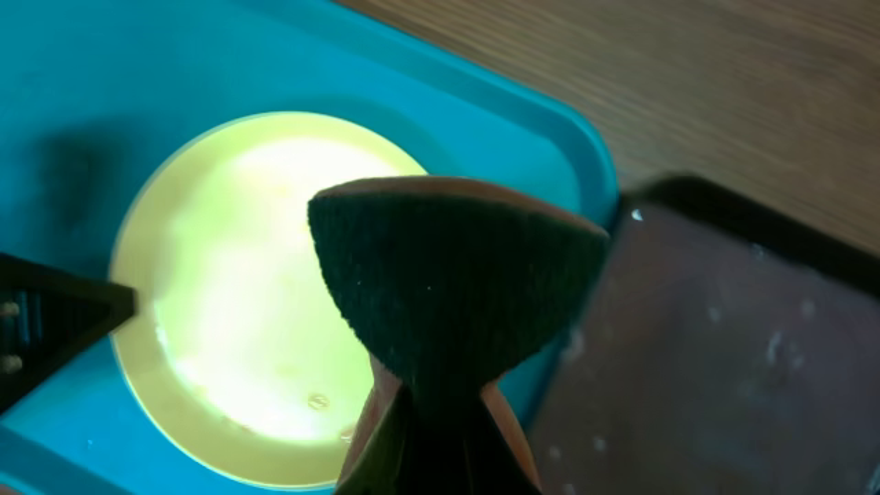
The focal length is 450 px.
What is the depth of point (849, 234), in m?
0.23
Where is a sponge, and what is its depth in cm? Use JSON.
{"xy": [459, 263], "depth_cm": 7.4}
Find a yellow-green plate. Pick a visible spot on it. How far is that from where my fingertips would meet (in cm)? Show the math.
Where the fingertips would meet: at (435, 409), depth: about 9.5 cm
Yellow-green plate: at (242, 355), depth: about 23.7 cm
Ahead = object depth - fingertip depth = 23.7 - 9.5 = 14.2 cm
Right of the fingertips: about -10.3 cm
Down from the fingertips: about 2.4 cm
Straight-line distance = sqrt(ahead^2 + right^2 + down^2) = sqrt(14.2^2 + (-10.3)^2 + 2.4^2) = 17.7 cm
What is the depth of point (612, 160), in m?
0.22
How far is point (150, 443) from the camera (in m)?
0.24
